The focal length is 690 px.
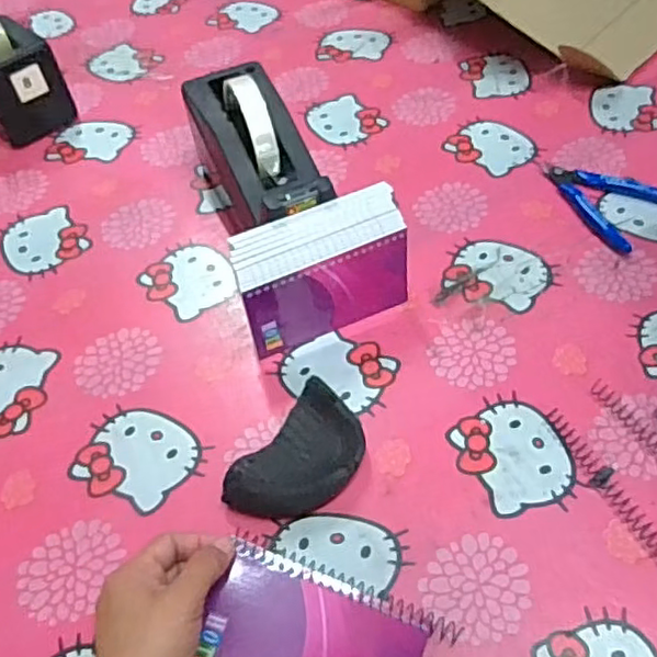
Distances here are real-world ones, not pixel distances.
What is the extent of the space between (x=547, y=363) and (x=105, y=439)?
0.33m

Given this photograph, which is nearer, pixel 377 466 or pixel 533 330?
pixel 377 466

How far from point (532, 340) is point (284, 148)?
0.832ft

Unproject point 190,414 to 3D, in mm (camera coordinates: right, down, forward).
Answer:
(-102, 63, 514)

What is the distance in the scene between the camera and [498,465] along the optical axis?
0.47 metres

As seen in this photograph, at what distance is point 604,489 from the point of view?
452 millimetres

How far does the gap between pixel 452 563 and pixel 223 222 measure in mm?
358

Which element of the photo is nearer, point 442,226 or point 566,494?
point 566,494

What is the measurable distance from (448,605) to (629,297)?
28.8 cm

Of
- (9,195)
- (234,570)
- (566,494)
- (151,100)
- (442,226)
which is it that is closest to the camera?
(234,570)

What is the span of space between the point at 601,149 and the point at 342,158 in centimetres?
25.2

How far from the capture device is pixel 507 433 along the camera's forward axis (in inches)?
19.06

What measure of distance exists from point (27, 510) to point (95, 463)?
0.171 ft

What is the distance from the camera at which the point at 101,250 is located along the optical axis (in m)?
0.62

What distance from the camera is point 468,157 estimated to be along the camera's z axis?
2.184 ft

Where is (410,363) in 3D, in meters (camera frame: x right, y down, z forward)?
(0.063, 0.027, 0.527)

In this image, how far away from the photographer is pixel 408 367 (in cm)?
52.5

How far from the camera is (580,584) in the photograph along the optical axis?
1.384ft

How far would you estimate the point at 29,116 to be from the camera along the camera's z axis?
0.71 meters

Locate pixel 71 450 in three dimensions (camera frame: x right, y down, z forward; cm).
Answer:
(-18.5, 8.8, 50.1)

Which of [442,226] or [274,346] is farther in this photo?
[442,226]

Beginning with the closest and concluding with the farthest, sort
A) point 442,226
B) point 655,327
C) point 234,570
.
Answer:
1. point 234,570
2. point 655,327
3. point 442,226

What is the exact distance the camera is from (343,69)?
77.3 centimetres
